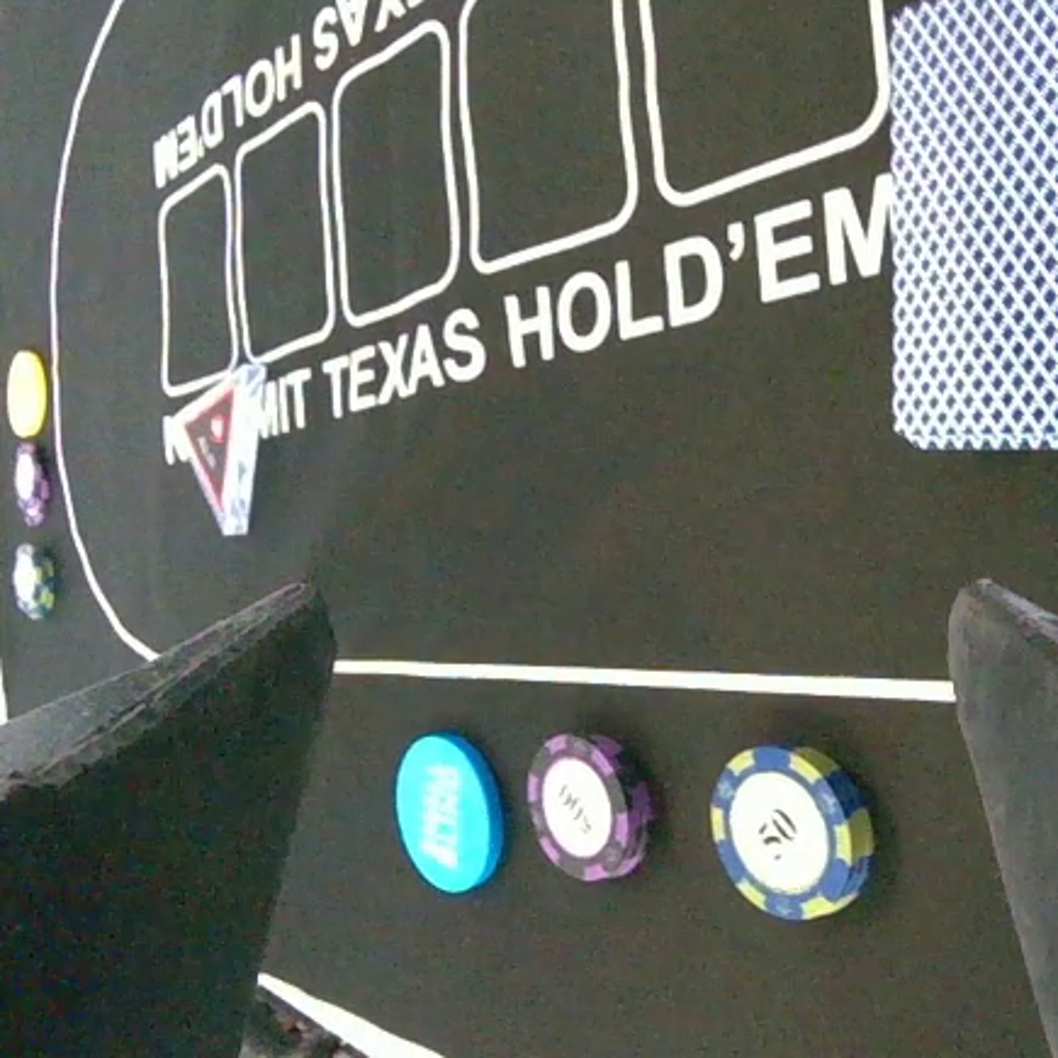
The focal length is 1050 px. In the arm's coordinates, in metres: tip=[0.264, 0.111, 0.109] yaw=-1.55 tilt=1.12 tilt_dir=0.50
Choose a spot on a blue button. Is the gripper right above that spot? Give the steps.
Blue button: pixel (448, 808)
Where the gripper would land: (974, 570)
Error right in the image ≈ -0.180 m
Error up in the image ≈ -0.081 m
Image right, in the arm's axes = (cos(yaw), sin(yaw)) = (cos(-1.55), sin(-1.55)) = (0.021, -1.000)
Image up, in the arm's axes = (-sin(yaw), cos(yaw)) = (1.000, 0.021)
Move = error right · image right + error up · image up = -0.180 · (0.021, -1.000) + (-0.081) · (1.000, 0.021) = (-0.085, 0.178) m
Target = tip + move = (0.264, 0.111) + (-0.085, 0.178) = (0.179, 0.289) m
Length of the move = √((-0.085)² + 0.178²) = 0.197 m
Lined up (within 0.02 m)? 0.197 ≥ 0.02, so no
